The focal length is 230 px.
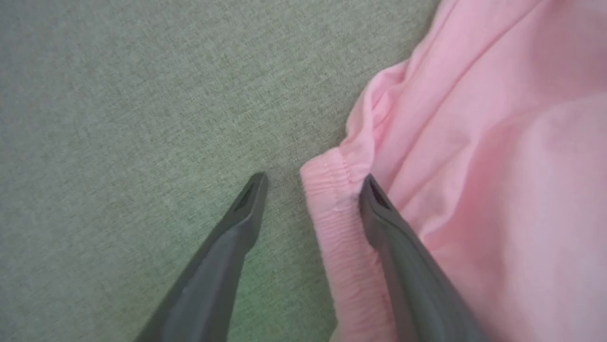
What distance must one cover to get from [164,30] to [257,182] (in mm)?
85

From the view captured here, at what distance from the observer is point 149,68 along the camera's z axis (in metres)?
0.107

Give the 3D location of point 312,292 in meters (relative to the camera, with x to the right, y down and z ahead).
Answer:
(0.005, 0.056, 0.098)

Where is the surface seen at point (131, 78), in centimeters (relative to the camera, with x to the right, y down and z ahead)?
(-8.1, -4.0, 10.8)

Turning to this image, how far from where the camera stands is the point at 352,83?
10.1cm

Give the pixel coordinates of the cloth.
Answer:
[497, 143]

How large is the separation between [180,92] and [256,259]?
82mm

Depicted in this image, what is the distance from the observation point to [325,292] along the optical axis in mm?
98

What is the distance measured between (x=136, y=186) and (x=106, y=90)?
0.049 meters

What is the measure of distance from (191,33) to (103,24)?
0.049m

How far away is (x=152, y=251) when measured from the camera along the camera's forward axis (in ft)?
0.337

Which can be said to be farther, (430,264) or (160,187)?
(160,187)

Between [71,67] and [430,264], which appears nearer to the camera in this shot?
[430,264]

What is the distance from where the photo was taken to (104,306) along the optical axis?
10.4cm

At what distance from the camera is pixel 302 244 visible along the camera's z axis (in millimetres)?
99

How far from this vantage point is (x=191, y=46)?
10.6cm

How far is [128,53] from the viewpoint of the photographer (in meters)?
0.108
